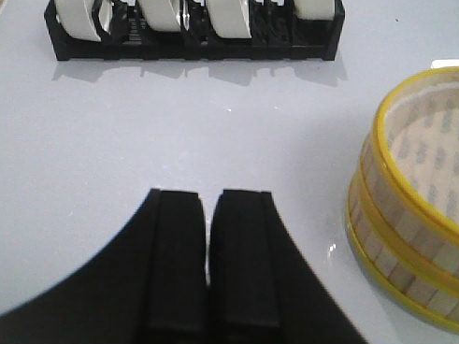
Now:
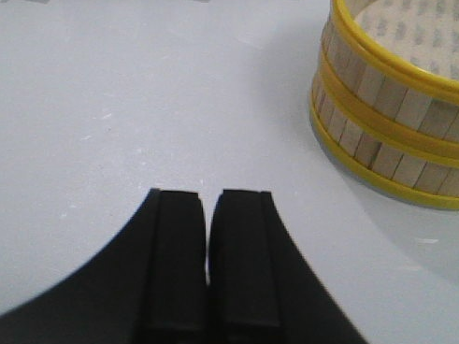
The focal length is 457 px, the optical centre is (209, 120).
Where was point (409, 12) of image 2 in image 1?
[449, 135]
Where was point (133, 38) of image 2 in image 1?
[175, 125]
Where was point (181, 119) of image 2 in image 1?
hidden
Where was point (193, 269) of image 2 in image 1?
on the gripper
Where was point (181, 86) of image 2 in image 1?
[221, 181]
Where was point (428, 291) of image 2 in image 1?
out of view
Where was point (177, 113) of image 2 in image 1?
hidden
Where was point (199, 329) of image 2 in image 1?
on the gripper
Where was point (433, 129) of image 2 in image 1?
out of view
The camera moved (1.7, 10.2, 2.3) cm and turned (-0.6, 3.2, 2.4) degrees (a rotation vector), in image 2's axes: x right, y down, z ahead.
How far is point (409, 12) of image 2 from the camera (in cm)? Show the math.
Match in image 1: (449, 135)
Lens distortion: small
Corrected for the turn = (449, 135) rotated by (0.6, -3.2, -2.4) degrees = (418, 121)
Shift in y = 121 - 12 = 109 px
Pixels from centre = 121 - 120 = 1 px
Depth = (focal length × move down - pixels from centre × move ahead) / shift = (457 × 10.2 - 1 × 2.3) / 109 = (4661.4 - 2.3) / 109 = 4659.1 / 109 = 42.7 cm
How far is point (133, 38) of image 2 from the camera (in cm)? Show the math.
Match in image 1: (175, 125)
Lens distortion: small
Corrected for the turn = (175, 125) rotated by (0.6, -3.2, -2.4) degrees = (149, 122)
Shift in y = 122 - 38 = 84 px
Pixels from centre = 122 - 120 = 2 px
Depth = (focal length × move down - pixels from centre × move ahead) / shift = (457 × 10.2 - 2 × 2.3) / 84 = (4661.4 - 4.6) / 84 = 4656.8 / 84 = 55.4 cm
